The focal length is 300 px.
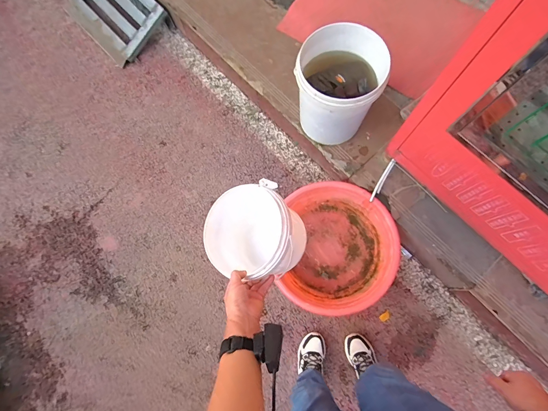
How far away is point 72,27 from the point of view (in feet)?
5.27

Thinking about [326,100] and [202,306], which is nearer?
[326,100]

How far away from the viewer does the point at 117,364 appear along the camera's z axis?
4.177 ft

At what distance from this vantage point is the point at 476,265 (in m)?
1.12

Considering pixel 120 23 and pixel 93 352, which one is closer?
pixel 93 352

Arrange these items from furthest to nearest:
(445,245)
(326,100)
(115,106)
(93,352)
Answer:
(115,106)
(93,352)
(445,245)
(326,100)

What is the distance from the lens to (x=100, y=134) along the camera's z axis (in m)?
1.49

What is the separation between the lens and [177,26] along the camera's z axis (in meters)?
1.55

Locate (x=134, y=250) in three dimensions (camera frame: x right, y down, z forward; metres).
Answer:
(-0.635, 0.207, 1.380)

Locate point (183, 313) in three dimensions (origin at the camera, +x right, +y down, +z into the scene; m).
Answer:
(-0.393, 0.470, 1.317)

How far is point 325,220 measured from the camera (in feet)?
4.45

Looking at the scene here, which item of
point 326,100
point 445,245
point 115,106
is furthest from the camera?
point 115,106

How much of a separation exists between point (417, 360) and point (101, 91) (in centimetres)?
189.3

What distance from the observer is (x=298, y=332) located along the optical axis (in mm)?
1280

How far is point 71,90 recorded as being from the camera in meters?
1.51

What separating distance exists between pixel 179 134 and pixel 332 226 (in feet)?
2.83

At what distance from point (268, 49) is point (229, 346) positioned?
137.6cm

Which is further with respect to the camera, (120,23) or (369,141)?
(120,23)

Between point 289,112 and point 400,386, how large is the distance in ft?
3.48

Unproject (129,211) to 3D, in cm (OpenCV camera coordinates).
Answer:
(-67.4, 2.7, 141.7)

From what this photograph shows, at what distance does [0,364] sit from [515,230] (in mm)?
2023

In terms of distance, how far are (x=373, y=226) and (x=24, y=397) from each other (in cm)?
161.9

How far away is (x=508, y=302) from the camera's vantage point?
3.546ft
